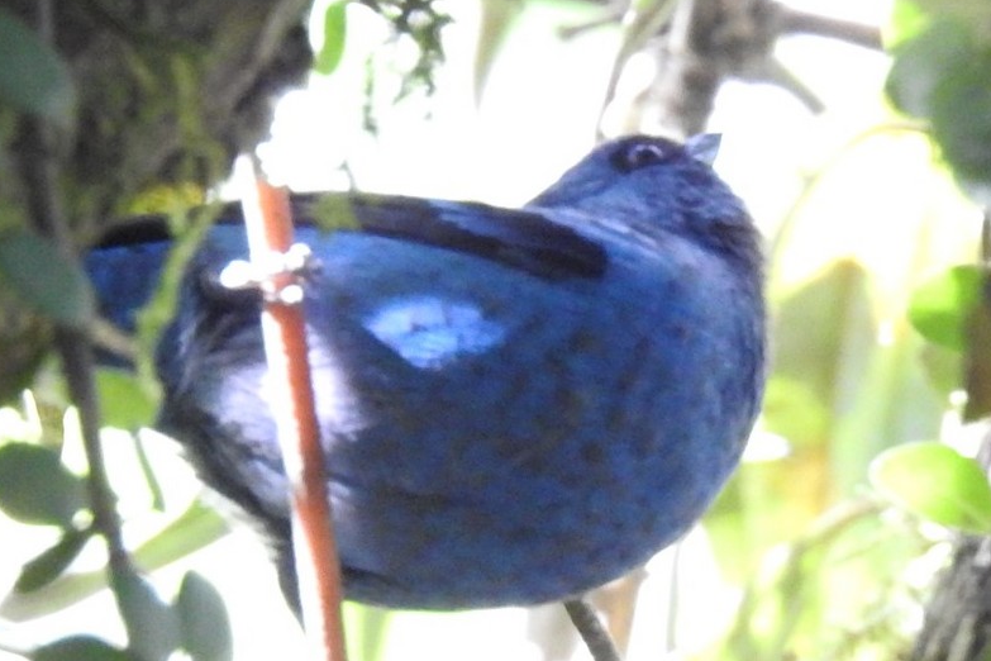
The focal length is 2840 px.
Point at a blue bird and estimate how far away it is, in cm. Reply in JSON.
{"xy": [484, 374], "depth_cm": 42.5}
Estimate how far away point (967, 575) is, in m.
0.48
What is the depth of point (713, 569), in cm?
59.2
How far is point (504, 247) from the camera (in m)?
0.44
